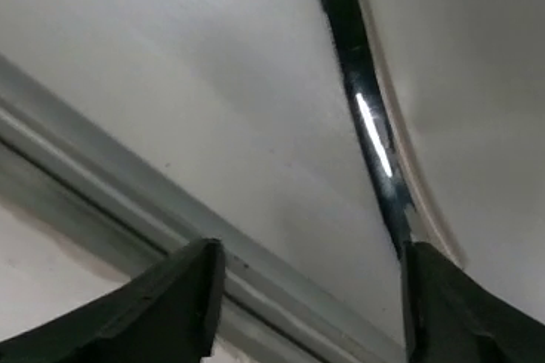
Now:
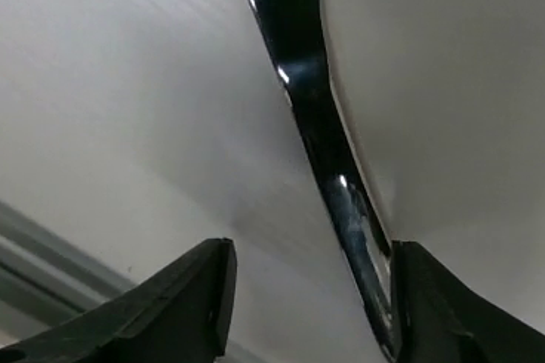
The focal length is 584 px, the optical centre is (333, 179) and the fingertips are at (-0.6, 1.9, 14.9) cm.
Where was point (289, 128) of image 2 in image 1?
[321, 30]
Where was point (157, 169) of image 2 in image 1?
[202, 73]
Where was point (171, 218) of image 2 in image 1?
[208, 122]
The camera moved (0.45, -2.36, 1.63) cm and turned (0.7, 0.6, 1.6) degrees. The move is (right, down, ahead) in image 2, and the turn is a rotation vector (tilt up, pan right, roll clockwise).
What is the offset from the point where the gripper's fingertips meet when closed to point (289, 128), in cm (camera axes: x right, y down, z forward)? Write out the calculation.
Same point in image 1: (321, 30)
Lens distortion: small
Without the rotation = (321, 30) rotated by (-0.7, -0.6, -1.6) degrees = (311, 38)
Disparity in y = 38 - 128 = -90 px
Pixels from centre = 38 - 179 = -141 px
Depth = (focal length * move down - pixels from centre * move ahead) / disparity = (584 * (-2.36) - (-141) * 1.63) / (-90) = (-1378.24 - (-229.83)) / (-90) = -1148.41 / (-90) = 12.8 cm
Right of the camera = (x - centre x) * depth / focal length = (289 - 333) * 12.8 / 584 = -1.0 cm
Down from the camera = (y - centre y) * depth / focal length = (128 - 179) * 12.8 / 584 = -1.1 cm
From the fingertips = (right, down, depth) - fingertips = (-1.0, -1.1, 12.8) - (-0.6, 1.9, 14.9) = (-0.4, -3.0, -2.1) cm
If I closed now, would that point be between the fingertips? no
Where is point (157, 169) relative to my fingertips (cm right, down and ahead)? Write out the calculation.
Same point in image 1: (202, 73)
Lens distortion: small
Without the rotation = (202, 73) rotated by (-0.7, -0.6, -1.6) degrees = (193, 84)
Disparity in y = 84 - 169 = -85 px
Pixels from centre = 84 - 179 = -95 px
Depth = (focal length * move down - pixels from centre * move ahead) / disparity = (584 * (-2.36) - (-95) * 1.63) / (-85) = (-1378.24 - (-154.85)) / (-85) = -1223.39 / (-85) = 14.4 cm
Right of the camera = (x - centre x) * depth / focal length = (157 - 333) * 14.4 / 584 = -4.3 cm
Down from the camera = (y - centre y) * depth / focal length = (169 - 179) * 14.4 / 584 = -0.2 cm
From the fingertips = (right, down, depth) - fingertips = (-4.3, -0.2, 14.4) - (-0.6, 1.9, 14.9) = (-3.7, -2.1, -0.5) cm
If I closed now, would that point be between the fingertips? maybe
